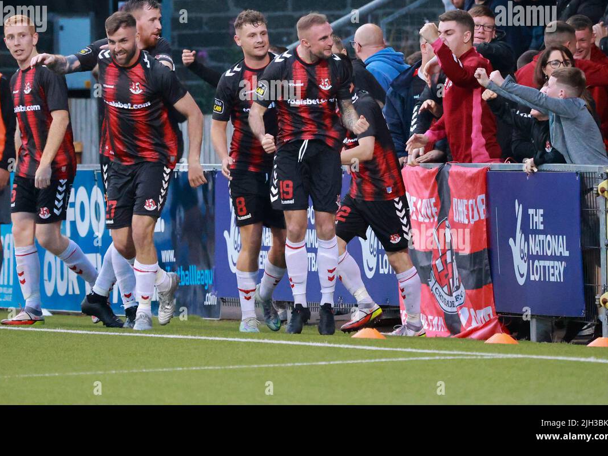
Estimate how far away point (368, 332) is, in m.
9.11
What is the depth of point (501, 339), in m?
8.79
